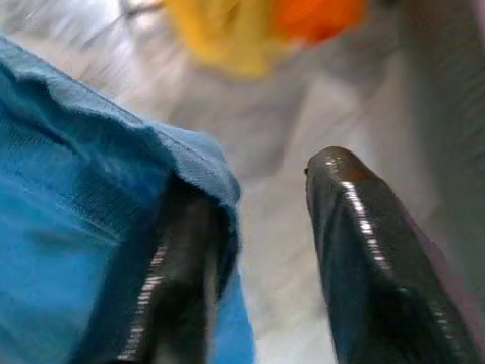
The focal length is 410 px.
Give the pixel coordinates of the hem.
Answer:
(185, 161)

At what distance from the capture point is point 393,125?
2.924 feet

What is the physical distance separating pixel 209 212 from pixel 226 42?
0.680m

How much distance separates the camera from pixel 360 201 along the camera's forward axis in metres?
0.070

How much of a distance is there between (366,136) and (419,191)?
15.8 cm

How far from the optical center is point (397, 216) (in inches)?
2.66

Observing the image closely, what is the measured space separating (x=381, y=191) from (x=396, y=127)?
0.879 metres

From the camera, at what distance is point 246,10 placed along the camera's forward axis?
640mm

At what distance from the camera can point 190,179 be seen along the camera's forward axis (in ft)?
0.256

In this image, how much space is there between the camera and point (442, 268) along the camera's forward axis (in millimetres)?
63

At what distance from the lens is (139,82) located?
3.351 ft

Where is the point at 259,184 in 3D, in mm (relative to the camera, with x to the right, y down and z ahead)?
(36, 5, 868)

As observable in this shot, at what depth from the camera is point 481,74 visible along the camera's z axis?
0.496 m

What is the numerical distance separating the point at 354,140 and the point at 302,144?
0.111m

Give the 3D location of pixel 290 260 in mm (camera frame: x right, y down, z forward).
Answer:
(93, 153, 813)
